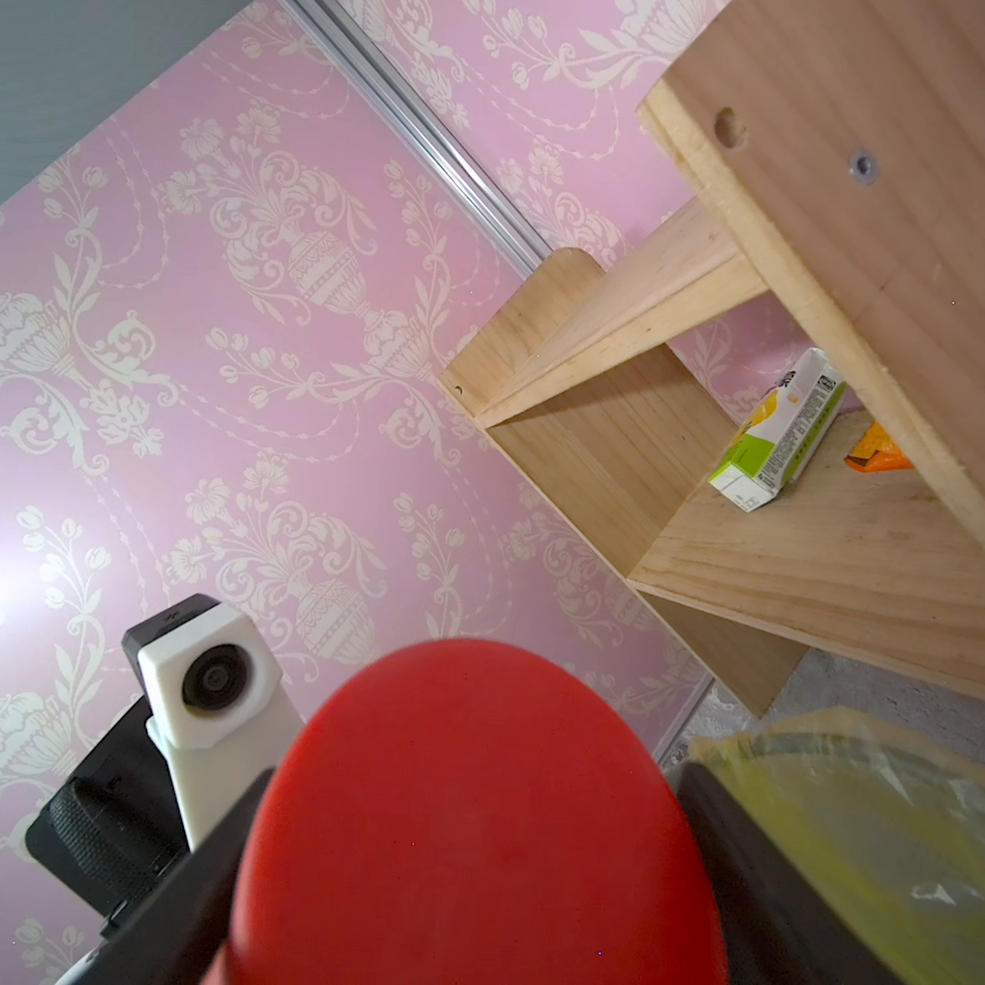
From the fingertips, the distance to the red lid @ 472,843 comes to 29 millimetres.
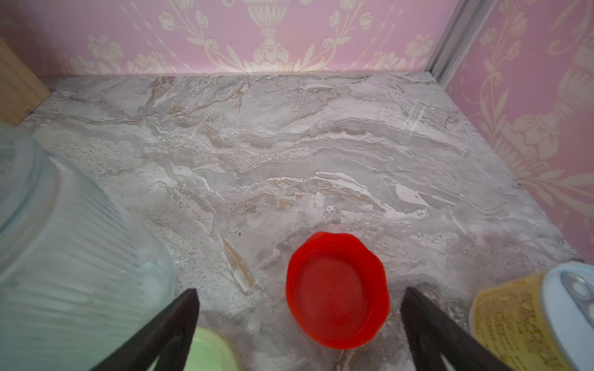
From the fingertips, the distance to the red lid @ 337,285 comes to 88 millimetres.
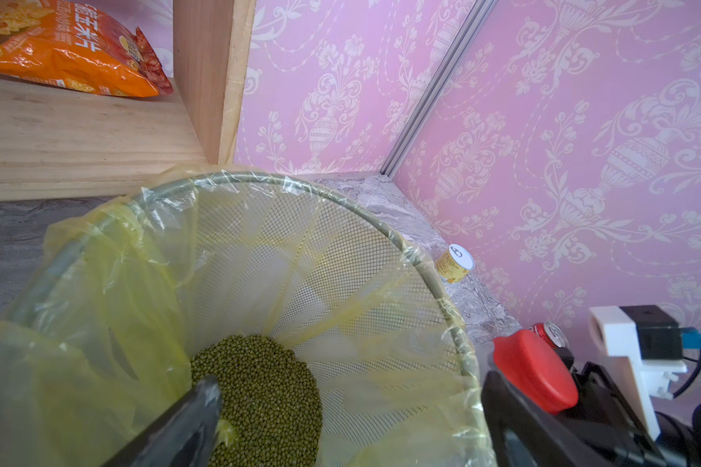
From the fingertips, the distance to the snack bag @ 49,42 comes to 359 millimetres.
